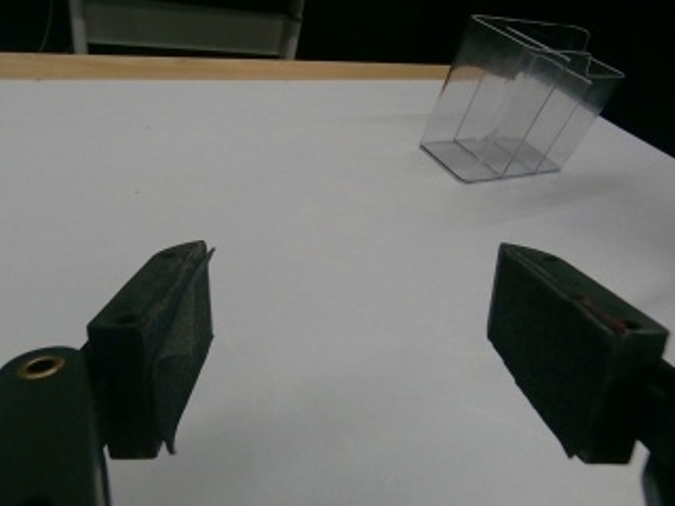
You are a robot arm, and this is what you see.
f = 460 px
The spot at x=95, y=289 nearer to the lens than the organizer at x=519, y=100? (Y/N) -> Y
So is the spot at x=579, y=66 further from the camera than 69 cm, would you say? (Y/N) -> N
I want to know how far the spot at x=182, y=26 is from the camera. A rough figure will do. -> 152 cm
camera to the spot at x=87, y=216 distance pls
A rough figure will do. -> 22 cm
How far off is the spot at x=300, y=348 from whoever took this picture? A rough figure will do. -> 20 cm
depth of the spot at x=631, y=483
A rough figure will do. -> 19 cm
